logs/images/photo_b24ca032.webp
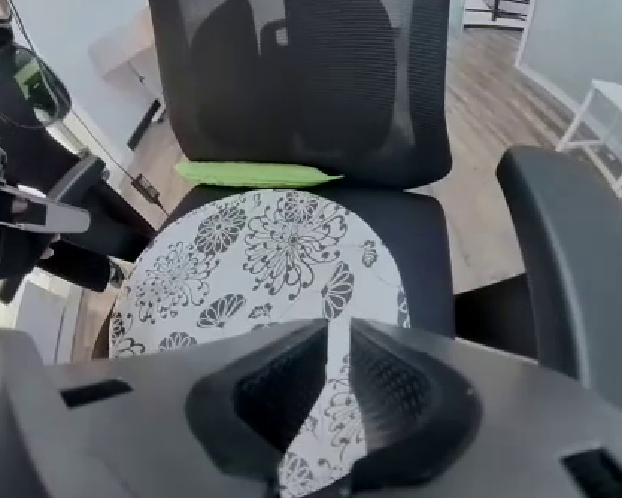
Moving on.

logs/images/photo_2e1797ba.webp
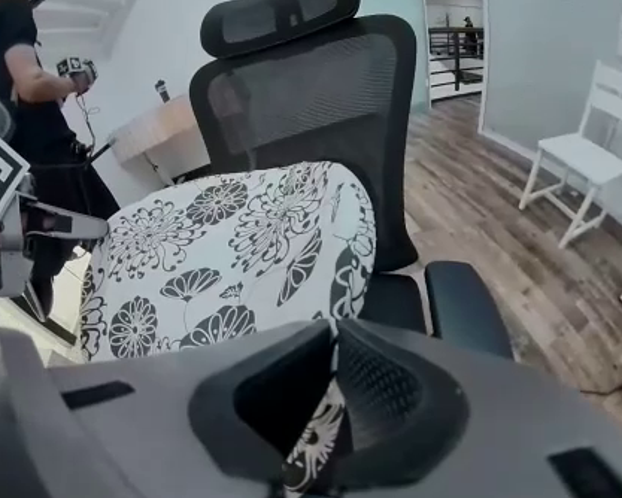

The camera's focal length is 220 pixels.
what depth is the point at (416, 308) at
Roughly 44.7 cm
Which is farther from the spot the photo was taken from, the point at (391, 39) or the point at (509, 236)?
The point at (509, 236)
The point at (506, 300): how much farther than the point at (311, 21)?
Roughly 44.3 cm
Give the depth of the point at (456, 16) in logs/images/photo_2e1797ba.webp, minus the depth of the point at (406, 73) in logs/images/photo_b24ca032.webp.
138.0 cm
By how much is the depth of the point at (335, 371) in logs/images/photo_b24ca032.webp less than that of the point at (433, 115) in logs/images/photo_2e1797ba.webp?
181.2 cm
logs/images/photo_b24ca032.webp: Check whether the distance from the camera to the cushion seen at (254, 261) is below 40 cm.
Yes
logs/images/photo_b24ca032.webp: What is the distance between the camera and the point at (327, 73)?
Roughly 22.8 cm
